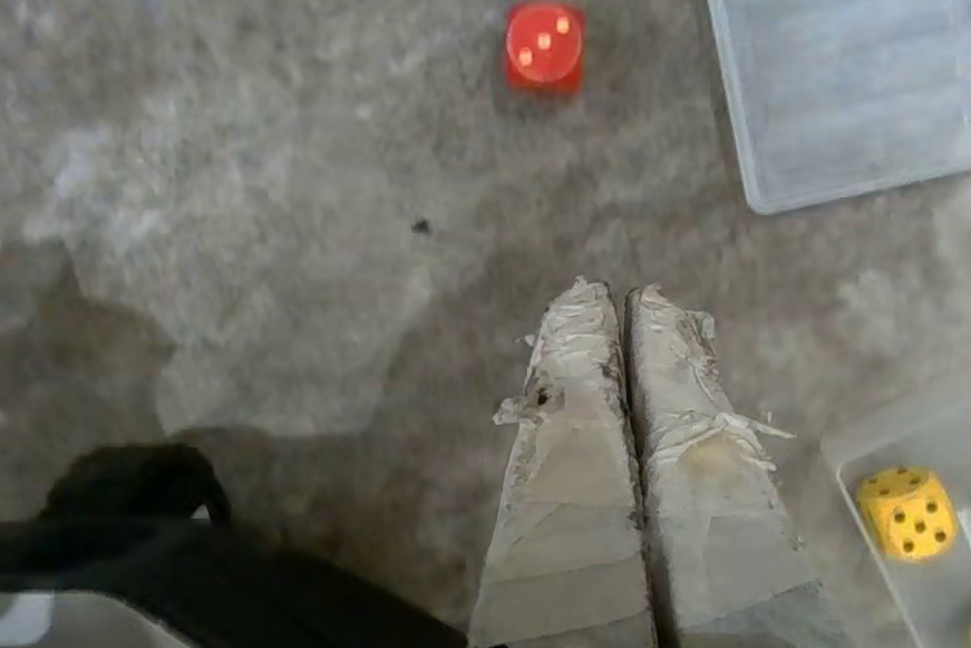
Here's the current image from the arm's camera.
If I tell a helper to swap the yellow die at (x=903, y=501) with the red die at (x=541, y=29), in which direction would they carry the red die at (x=541, y=29) across the image, right or left?
[A] right
[B] left
-> A
Going left to right through the image, is the red die at (x=541, y=29) the first of the yellow die at (x=903, y=501) and the red die at (x=541, y=29) you would count?
[A] yes
[B] no
-> A
